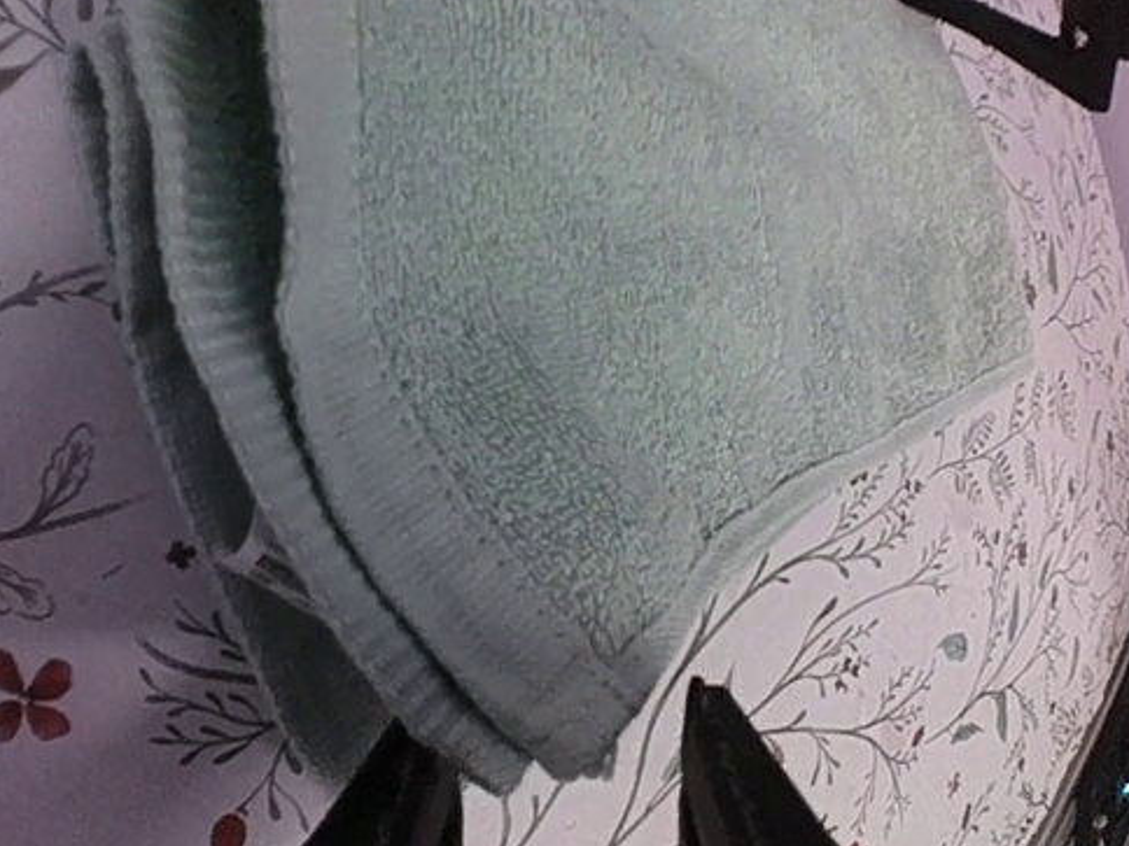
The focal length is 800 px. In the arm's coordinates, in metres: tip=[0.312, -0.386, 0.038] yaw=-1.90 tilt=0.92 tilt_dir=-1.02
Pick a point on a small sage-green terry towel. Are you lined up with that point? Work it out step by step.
Small sage-green terry towel: at (547, 248)
Spot straight below the gripper: (439, 671)
Offset right in the image: about 0.002 m
Offset up in the image: about 0.065 m
Image right, in the arm's axes = (cos(yaw), sin(yaw)) = (cos(-1.90), sin(-1.90)) = (-0.323, -0.946)
Image up, in the arm's axes = (-sin(yaw), cos(yaw)) = (0.946, -0.323)
Move = offset right * image right + offset up * image up = 0.002 * (-0.323, -0.946) + 0.065 * (0.946, -0.323) = (0.061, -0.023) m
New position = tip + move = (0.312, -0.386) + (0.061, -0.023) = (0.373, -0.409) m
Distance to move = sqrt(0.061^2 + (-0.023)^2) = 0.065 m
Lined up (within 0.02 m)? 0.065 >= 0.02, so no
